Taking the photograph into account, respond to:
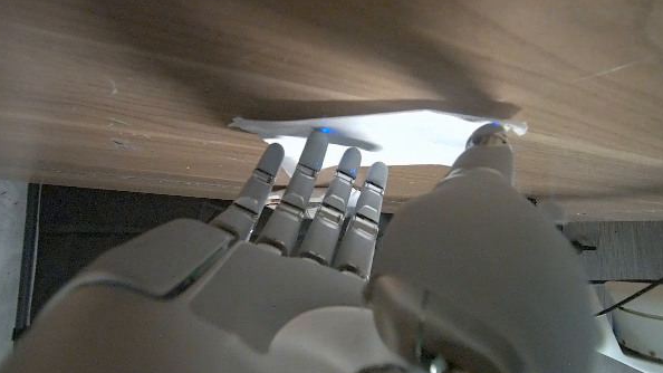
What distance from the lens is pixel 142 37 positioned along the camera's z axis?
89 mm

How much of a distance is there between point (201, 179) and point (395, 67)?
1.011 ft

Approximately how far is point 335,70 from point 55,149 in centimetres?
29.3

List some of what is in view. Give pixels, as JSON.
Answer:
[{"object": "white package", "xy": [406, 132]}]

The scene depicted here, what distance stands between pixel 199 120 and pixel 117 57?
0.174 feet

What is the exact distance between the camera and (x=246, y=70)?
0.339 feet

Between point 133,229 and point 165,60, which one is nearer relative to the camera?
point 165,60

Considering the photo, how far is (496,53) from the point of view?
0.278ft

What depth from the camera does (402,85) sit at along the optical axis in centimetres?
10.5

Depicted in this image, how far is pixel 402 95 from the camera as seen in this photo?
0.11 meters

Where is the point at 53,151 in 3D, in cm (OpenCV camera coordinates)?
(-26.9, -3.1, 24.5)

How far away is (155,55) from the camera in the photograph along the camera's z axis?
9.8 cm

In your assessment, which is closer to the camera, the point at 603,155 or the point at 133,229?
the point at 603,155

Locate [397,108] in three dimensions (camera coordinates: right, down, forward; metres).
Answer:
(0.033, -0.035, 0.123)

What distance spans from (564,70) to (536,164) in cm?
12.9

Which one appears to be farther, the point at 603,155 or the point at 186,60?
the point at 603,155

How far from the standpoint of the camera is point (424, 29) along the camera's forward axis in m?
0.08

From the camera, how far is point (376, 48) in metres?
0.09
